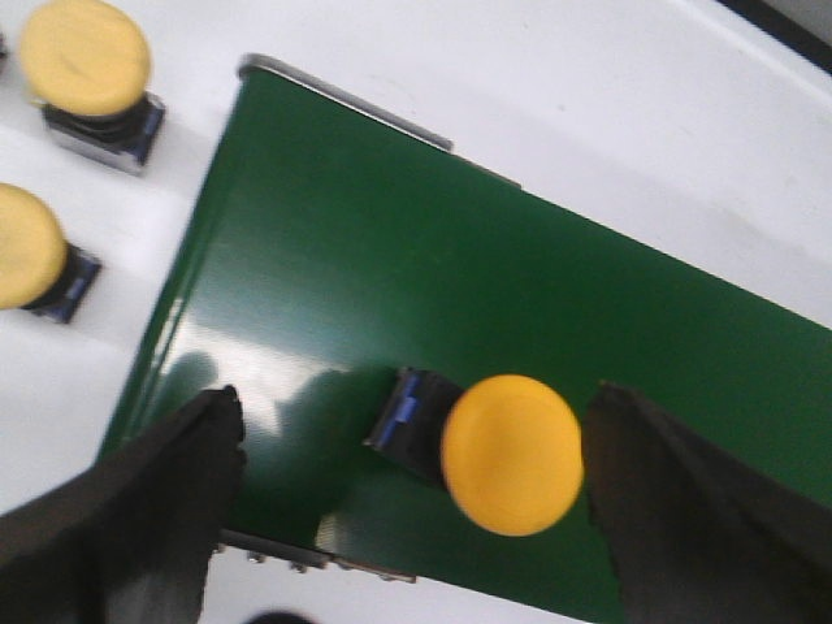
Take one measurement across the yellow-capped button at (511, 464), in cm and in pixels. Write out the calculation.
Real size ≈ 3.8 cm
Endpoints: (504, 376), (518, 534)
Apparent size = √((518 - 504)² + (534 - 376)²) = 159 px
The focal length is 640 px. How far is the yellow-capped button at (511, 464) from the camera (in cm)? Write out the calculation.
Distance from the camera = focal length · real size / apparent size = 640 · 3.8 / 159 = 15.3 cm
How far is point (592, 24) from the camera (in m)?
0.37
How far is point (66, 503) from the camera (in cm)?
7.4
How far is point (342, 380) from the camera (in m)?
0.22
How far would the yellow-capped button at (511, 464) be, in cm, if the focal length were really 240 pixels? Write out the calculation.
Distance from the camera = focal length · real size / apparent size = 240 · 3.8 / 159 = 5.7 cm
